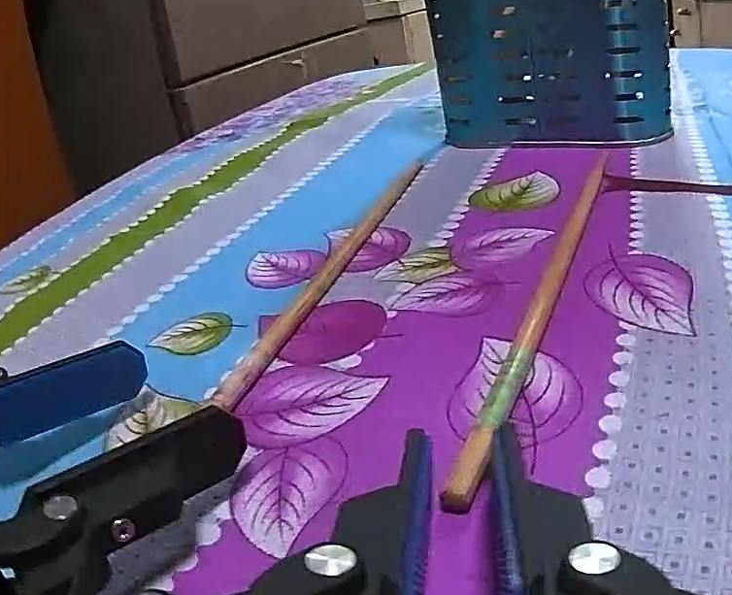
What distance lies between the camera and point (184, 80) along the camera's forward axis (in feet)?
2.725

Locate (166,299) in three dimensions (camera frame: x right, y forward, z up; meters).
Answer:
(-0.089, 0.256, -0.001)

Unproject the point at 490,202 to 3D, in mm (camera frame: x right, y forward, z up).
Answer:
(58, 273, 44)

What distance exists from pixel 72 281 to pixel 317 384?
202 mm

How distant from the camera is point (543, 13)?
11.73 inches

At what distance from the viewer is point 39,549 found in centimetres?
8.6

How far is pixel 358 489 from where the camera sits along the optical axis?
0.135m

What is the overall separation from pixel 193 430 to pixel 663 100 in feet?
1.027

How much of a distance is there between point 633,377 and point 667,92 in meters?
0.241

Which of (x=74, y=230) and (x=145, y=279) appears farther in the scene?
(x=74, y=230)

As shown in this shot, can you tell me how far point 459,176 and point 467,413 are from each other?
192 mm

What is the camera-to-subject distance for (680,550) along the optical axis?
0.319ft

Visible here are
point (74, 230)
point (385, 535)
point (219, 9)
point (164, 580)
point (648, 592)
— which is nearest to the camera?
point (648, 592)

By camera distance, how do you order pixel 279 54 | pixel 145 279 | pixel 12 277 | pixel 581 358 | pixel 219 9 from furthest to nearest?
pixel 279 54 > pixel 219 9 > pixel 12 277 > pixel 145 279 > pixel 581 358

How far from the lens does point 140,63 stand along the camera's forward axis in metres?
0.852

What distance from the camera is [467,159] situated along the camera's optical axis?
337mm

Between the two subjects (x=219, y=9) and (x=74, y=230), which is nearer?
(x=74, y=230)

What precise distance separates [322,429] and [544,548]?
3.30 inches

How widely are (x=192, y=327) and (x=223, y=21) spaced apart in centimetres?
80.4

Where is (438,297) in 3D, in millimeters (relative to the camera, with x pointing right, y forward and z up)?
(25, 207, 0)

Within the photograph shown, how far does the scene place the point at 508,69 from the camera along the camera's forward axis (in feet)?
1.069

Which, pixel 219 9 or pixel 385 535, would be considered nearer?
pixel 385 535

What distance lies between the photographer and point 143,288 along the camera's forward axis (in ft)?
0.897
